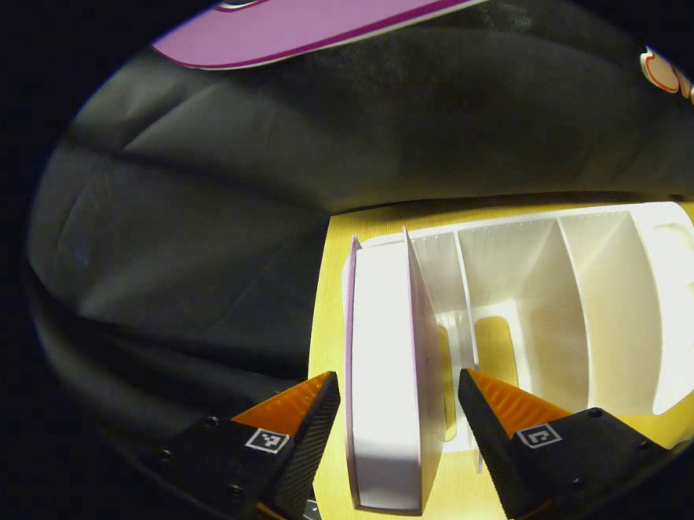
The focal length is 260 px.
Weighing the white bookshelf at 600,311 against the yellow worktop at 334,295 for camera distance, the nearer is the white bookshelf.
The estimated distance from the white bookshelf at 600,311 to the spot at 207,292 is 57.0cm.
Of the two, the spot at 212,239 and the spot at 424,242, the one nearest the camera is the spot at 424,242.
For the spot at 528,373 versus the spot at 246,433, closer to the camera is the spot at 246,433.
